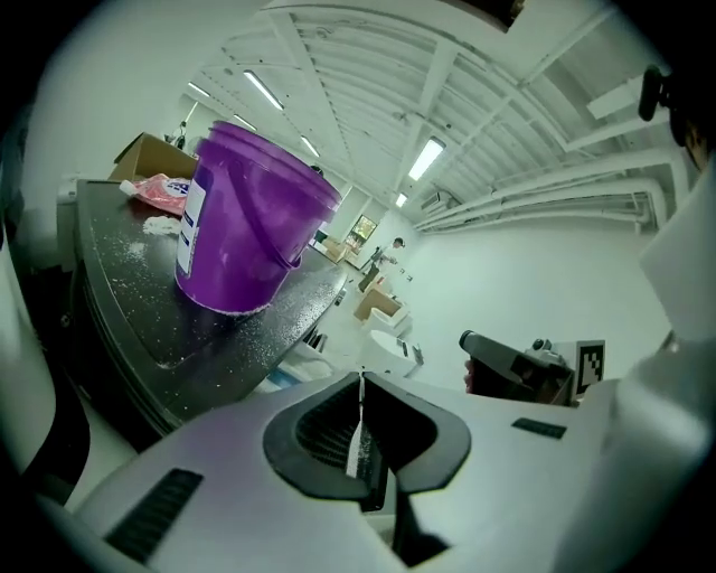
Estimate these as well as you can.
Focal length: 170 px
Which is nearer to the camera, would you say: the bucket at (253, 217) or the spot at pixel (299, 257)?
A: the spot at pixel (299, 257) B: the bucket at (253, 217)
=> B
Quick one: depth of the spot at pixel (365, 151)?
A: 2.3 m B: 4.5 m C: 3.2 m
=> C
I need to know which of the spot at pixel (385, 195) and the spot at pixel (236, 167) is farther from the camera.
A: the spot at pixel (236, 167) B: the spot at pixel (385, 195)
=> B
